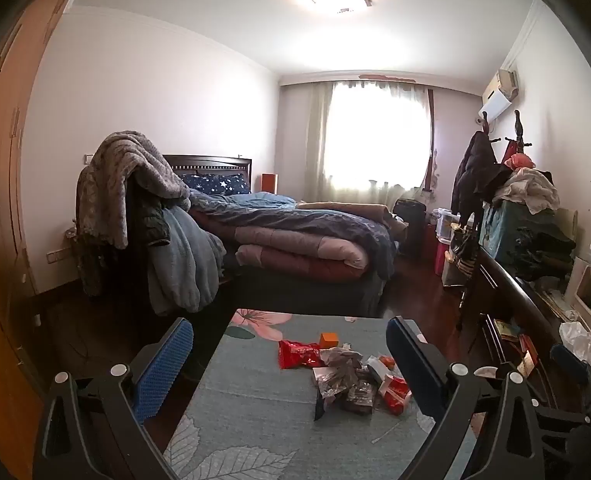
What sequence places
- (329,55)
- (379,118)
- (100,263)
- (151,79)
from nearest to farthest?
(100,263) < (151,79) < (329,55) < (379,118)

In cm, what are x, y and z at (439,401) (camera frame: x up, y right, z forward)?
(-5.5, 5.1, 5.6)

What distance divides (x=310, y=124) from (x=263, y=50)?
1399 mm

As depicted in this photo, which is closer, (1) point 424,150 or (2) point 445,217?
(2) point 445,217

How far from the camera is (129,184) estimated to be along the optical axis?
1.810ft

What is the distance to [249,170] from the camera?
3204mm

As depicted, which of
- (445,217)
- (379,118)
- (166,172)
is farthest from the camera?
(379,118)

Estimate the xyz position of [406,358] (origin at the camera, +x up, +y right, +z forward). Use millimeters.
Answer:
(-49, 47, 83)

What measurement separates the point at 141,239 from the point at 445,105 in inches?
144.65

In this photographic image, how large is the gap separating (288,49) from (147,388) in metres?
3.443

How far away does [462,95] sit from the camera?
2242mm

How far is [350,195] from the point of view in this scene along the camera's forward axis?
334.4cm

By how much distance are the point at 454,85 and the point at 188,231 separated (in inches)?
141.36

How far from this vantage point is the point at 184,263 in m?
0.720

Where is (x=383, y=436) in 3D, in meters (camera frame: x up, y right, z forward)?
(-0.332, 0.156, 0.278)

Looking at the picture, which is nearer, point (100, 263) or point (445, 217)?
point (100, 263)

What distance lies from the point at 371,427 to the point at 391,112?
138.59 inches

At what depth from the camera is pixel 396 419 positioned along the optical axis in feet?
1.022

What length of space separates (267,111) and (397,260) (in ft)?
9.521

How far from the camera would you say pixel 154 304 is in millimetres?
672

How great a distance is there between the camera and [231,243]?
3.532 ft

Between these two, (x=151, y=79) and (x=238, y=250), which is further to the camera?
(x=151, y=79)

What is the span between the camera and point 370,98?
288.4 centimetres
